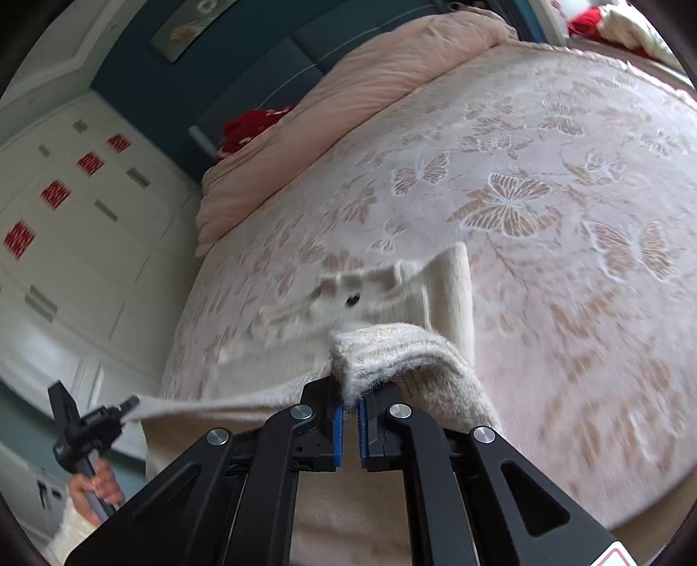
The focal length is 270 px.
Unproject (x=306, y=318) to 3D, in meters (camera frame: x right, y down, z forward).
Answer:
(-0.067, 0.037, 0.417)

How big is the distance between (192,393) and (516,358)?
2.325ft

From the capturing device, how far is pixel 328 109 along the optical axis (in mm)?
801

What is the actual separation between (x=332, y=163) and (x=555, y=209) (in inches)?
27.16

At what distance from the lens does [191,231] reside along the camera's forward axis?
176.9 centimetres

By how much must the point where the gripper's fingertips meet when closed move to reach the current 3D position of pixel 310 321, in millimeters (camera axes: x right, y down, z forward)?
(-59, 4, 276)

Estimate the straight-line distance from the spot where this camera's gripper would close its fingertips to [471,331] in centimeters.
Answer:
15.6

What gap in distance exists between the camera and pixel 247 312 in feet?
1.971

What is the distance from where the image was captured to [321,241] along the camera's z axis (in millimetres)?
548

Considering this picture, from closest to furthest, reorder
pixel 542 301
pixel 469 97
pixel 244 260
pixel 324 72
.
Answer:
1. pixel 542 301
2. pixel 469 97
3. pixel 244 260
4. pixel 324 72

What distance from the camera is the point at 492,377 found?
214 millimetres

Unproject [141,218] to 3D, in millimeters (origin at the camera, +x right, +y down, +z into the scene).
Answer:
(-1423, -519, 1406)

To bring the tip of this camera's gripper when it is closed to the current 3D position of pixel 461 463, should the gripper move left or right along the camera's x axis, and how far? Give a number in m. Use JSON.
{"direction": "right", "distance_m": 0.032}

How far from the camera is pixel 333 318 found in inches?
14.69

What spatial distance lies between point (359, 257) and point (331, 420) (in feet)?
1.229

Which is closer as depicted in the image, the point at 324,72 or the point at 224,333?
the point at 224,333

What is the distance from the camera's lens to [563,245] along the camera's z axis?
222 mm

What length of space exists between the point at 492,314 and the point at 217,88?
214.6 cm

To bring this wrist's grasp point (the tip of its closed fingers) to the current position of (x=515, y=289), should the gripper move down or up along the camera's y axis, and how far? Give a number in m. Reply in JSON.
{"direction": "up", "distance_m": 0.041}

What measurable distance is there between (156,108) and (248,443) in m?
2.510

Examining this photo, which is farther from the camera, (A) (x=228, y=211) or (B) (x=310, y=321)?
(A) (x=228, y=211)

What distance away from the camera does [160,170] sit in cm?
163.8

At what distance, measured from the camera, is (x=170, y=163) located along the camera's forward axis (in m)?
1.749

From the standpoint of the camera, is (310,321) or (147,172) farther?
(147,172)

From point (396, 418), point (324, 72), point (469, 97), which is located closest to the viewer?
point (396, 418)

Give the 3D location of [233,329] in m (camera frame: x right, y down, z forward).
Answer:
(-0.277, 0.085, 0.606)

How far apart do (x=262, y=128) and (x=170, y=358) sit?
1.128 metres
